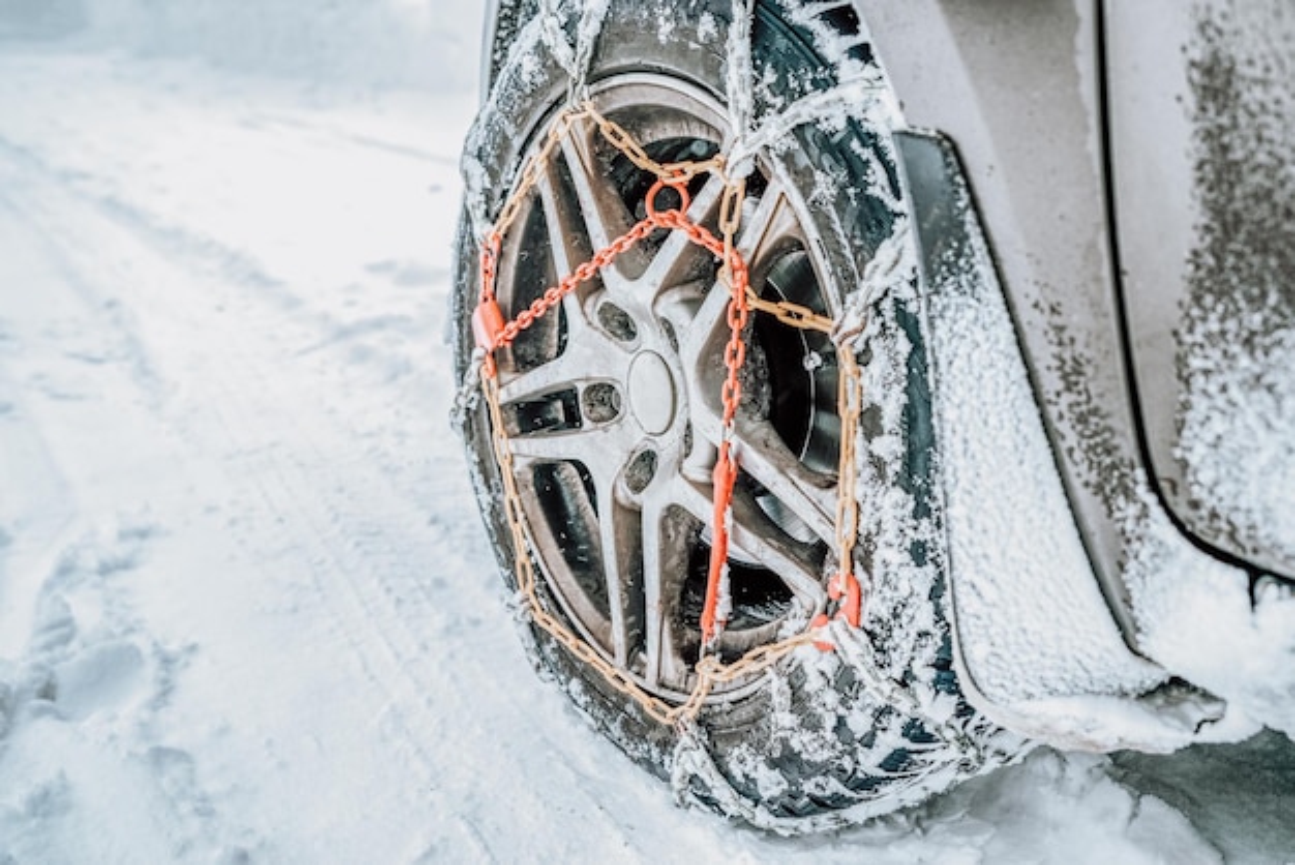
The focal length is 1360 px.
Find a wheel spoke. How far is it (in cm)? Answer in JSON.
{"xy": [665, 584], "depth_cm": 98.3}
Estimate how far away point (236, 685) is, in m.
1.180
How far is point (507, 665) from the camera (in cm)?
120.7
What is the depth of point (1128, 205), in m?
0.651
